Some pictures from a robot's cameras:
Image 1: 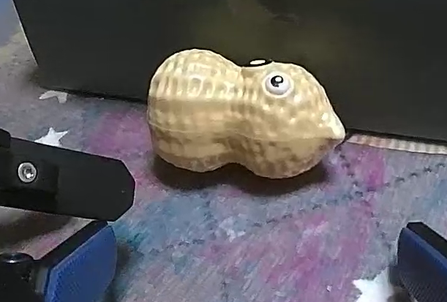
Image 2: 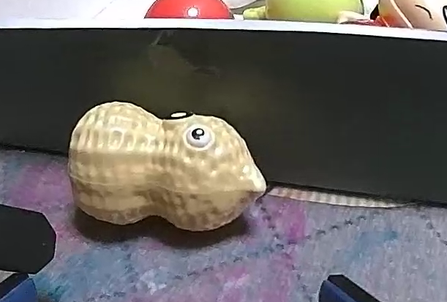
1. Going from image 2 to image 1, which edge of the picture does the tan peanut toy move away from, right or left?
left
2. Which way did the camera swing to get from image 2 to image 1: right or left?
left
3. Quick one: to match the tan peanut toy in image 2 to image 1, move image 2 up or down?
up
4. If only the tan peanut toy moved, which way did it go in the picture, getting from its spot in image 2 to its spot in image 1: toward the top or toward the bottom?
toward the top
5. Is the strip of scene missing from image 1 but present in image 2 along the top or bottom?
top
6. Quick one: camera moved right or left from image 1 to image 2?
right
